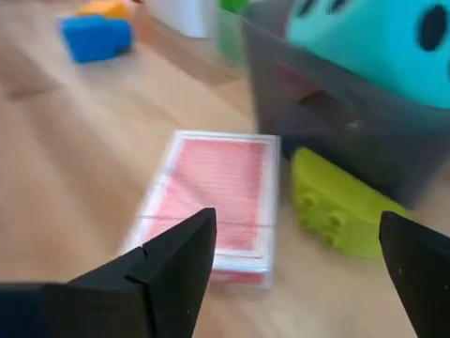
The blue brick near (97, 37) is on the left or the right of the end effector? left
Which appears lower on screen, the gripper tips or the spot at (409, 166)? the gripper tips
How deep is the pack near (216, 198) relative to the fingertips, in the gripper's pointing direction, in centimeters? 4.6 centimeters
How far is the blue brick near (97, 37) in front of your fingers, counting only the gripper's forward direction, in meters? 0.213 meters
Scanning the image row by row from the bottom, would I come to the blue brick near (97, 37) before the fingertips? no
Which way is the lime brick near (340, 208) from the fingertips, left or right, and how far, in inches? right 0.9 inches
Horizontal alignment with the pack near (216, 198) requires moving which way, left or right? left
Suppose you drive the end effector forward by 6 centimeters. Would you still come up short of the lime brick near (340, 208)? no
